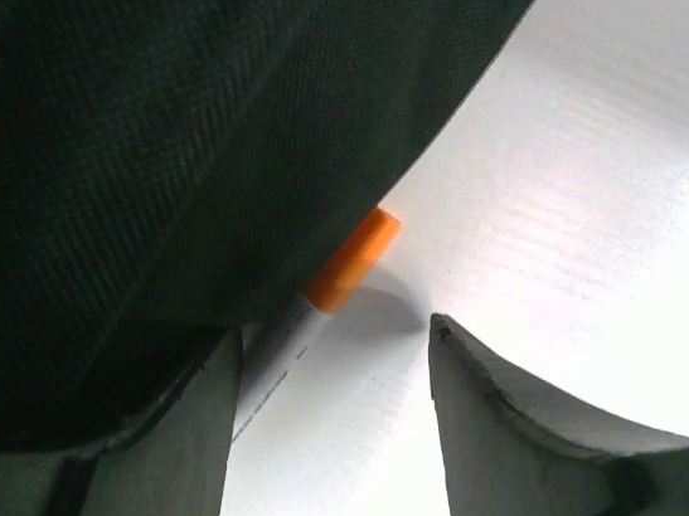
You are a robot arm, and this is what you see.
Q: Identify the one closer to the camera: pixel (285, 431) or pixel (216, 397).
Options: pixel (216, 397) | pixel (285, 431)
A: pixel (216, 397)
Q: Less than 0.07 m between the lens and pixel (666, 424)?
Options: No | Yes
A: No
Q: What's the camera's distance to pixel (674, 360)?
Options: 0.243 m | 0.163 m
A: 0.163 m
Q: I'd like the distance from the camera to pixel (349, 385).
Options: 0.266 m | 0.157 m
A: 0.157 m
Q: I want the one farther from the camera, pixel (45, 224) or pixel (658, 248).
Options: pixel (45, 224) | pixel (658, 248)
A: pixel (658, 248)
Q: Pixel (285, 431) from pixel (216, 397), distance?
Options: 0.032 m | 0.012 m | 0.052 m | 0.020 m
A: 0.052 m
